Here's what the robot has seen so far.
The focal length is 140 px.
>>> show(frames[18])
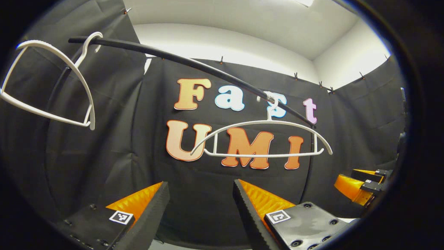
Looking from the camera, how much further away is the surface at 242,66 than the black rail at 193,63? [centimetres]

91.0

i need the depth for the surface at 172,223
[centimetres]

66.8

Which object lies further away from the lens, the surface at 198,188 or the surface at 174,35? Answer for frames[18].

surface at 174,35

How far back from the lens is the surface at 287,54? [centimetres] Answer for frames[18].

188.9

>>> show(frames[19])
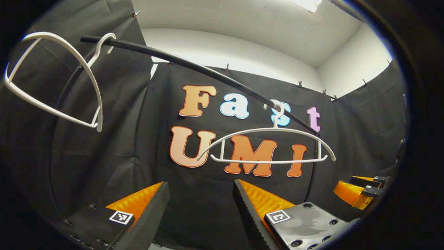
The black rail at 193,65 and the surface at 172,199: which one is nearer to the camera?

black rail at 193,65

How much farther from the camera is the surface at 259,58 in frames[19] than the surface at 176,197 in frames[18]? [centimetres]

110.1

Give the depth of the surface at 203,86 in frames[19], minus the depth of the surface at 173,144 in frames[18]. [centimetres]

20.7

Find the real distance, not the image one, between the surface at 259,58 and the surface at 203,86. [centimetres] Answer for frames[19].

132.8

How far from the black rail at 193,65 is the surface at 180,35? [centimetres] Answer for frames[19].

204.0

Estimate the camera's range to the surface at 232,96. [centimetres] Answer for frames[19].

106.5

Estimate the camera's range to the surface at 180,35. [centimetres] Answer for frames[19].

160.3

